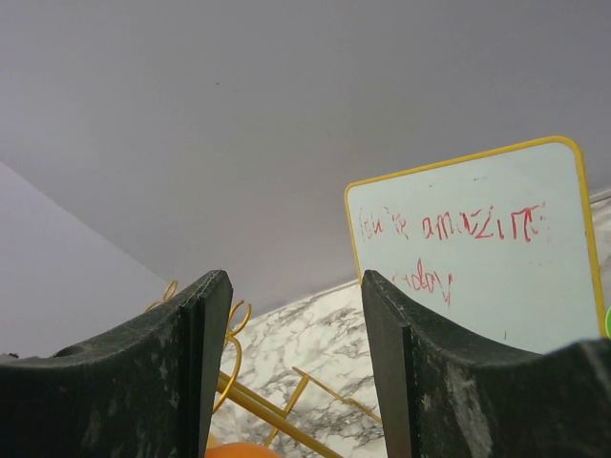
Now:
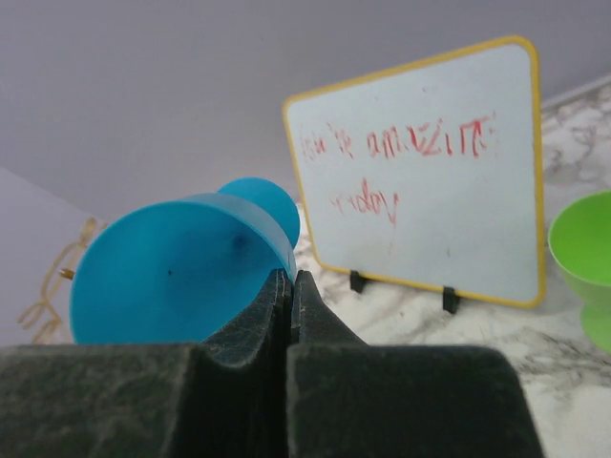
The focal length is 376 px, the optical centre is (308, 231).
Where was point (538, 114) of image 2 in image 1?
[588, 204]
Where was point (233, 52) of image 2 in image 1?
[303, 145]
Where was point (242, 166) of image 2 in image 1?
[303, 242]
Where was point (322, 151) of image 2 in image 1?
[379, 231]
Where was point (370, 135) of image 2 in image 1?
[425, 219]
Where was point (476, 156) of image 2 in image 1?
[528, 241]
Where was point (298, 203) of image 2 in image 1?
[354, 280]
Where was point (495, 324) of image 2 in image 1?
hidden
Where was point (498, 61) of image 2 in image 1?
[544, 157]
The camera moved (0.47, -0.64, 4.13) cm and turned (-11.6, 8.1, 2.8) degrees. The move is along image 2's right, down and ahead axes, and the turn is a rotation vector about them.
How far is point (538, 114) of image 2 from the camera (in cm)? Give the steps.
Match in image 1: (588, 204)
Lens distortion: small
Without the rotation = (588, 204) rotated by (11.6, -8.1, -2.8) degrees = (518, 119)
Disparity in x = 518 - 538 = -20 px
Pixels from centre = 518 - 308 = 210 px
Depth = (focal length * move right - pixels from centre * move ahead) / disparity = (376 * 0.47 - 210 * 4.13) / (-20) = (176.72 - 867.3) / (-20) = -690.58 / (-20) = 34.5 cm
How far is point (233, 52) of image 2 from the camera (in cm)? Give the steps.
Match in image 1: (303, 145)
Lens distortion: small
Without the rotation = (303, 145) rotated by (11.6, -8.1, -2.8) degrees = (240, 60)
Disparity in y = 60 - 52 = 8 px, too small to triangulate
Depth by eye ~ 55.4 cm
